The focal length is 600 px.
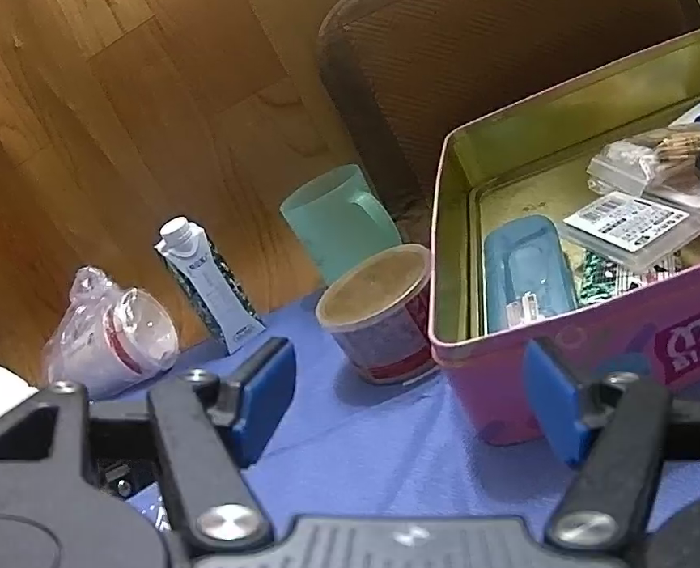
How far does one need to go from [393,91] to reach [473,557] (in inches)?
18.10

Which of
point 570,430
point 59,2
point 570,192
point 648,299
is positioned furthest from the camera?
point 59,2

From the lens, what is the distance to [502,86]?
46.6 cm

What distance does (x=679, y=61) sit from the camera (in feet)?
1.266

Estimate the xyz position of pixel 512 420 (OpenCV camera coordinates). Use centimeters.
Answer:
(6.0, 5.3, 21.8)

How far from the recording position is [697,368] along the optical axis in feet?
0.611

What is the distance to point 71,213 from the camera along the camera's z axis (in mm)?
545

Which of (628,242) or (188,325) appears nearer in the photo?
(628,242)

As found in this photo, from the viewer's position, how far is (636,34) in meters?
0.445

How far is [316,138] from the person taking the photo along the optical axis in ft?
1.694

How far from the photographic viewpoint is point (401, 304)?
0.974ft

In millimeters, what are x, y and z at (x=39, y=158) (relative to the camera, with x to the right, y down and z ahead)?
(-310, -114, 527)

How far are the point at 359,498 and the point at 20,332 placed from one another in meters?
0.501

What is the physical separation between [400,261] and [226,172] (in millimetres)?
255

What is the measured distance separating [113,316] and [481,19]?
1.365 ft

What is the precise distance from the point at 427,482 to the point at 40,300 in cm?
49.7

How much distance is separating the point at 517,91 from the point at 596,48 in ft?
0.268

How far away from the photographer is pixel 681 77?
390mm

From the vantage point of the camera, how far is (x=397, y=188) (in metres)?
0.500

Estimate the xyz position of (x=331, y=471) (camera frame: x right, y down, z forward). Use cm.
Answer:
(-1.0, 9.1, 28.2)

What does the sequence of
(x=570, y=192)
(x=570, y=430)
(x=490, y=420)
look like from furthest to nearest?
(x=570, y=192), (x=490, y=420), (x=570, y=430)

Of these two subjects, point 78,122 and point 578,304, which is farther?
point 78,122

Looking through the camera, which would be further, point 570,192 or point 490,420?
point 570,192
